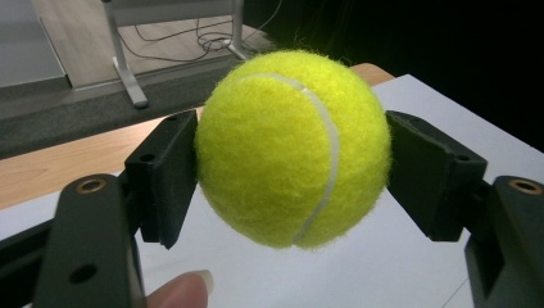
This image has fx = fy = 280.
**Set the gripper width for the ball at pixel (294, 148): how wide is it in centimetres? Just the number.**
6.8

